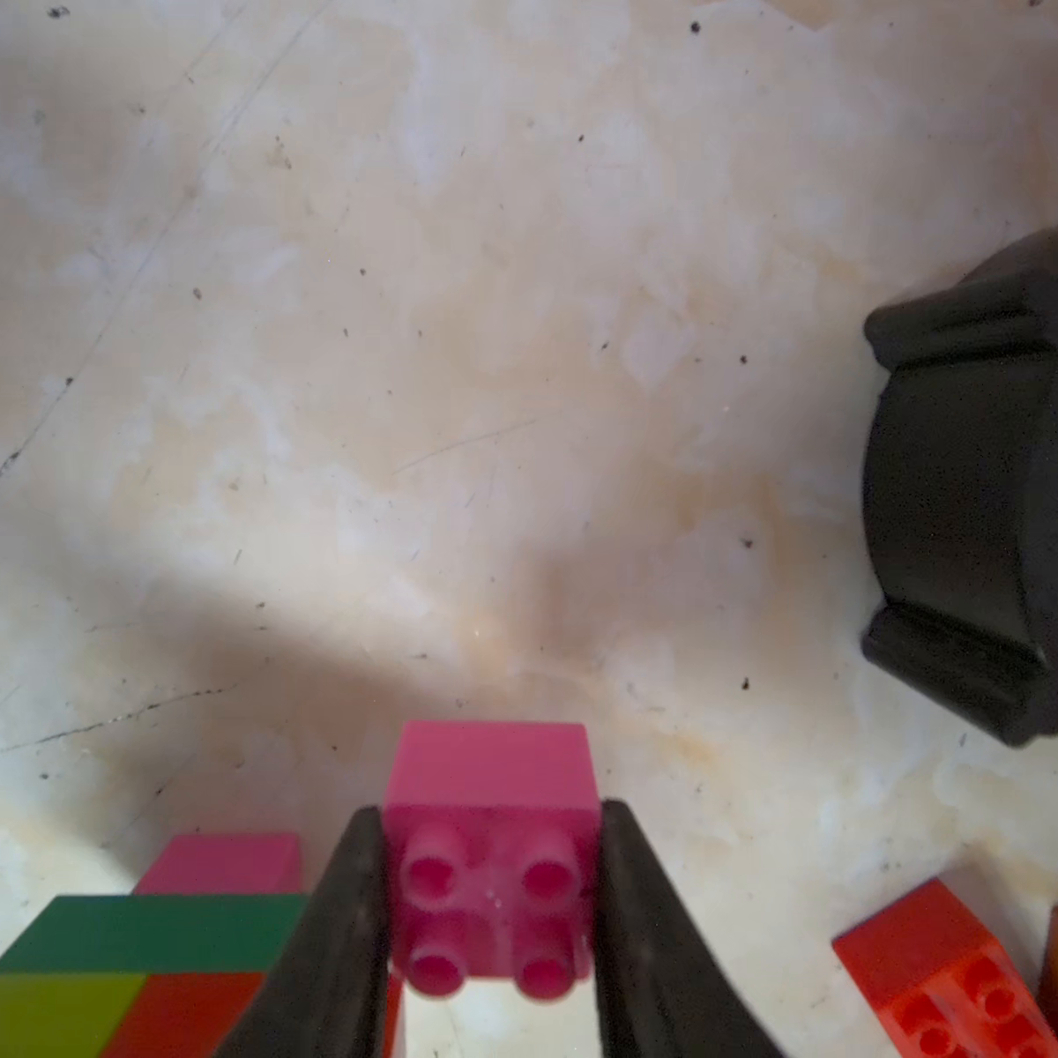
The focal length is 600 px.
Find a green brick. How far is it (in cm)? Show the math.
Position in the image: (93, 935)
Opposite edges: (147, 895), (148, 972)
Apparent size = √((148 − 147)² + (972 − 895)²) = 77 px
True size ≈ 1.6 cm
Distance = focal length × true size ÷ apparent size = 600 × 1.6 ÷ 77 = 12.5 cm
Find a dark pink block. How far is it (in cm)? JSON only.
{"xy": [493, 809], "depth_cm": 8.2}
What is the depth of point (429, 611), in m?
0.14
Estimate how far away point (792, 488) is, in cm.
13.9
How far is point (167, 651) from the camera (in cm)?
14.3
